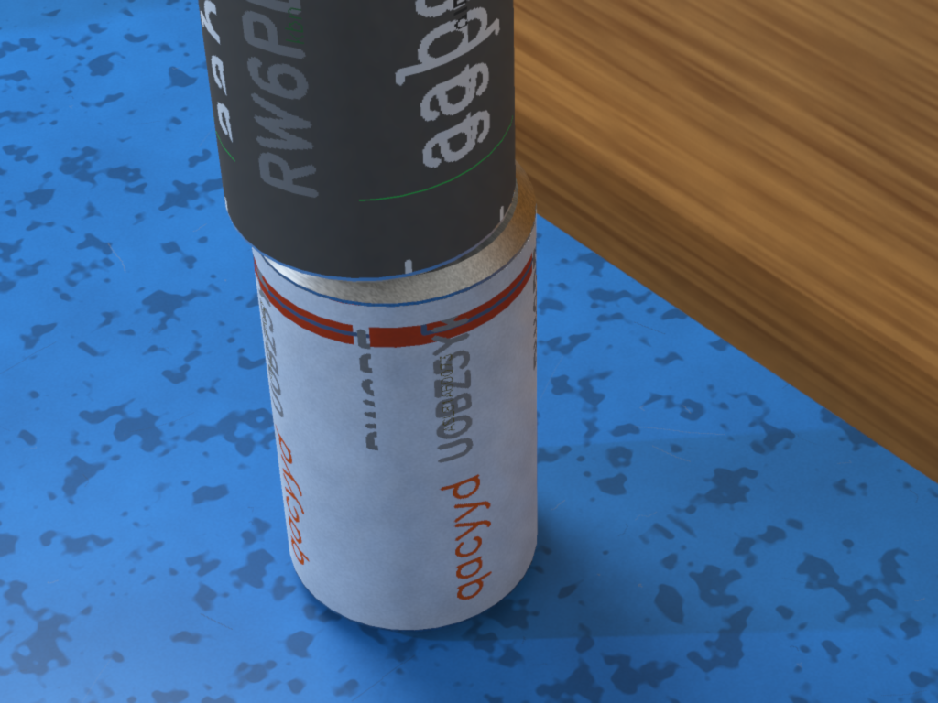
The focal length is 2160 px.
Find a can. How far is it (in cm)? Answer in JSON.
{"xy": [409, 429], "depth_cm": 50.1}
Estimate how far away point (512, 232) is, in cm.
48.6
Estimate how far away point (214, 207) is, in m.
0.683
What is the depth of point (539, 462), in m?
0.600
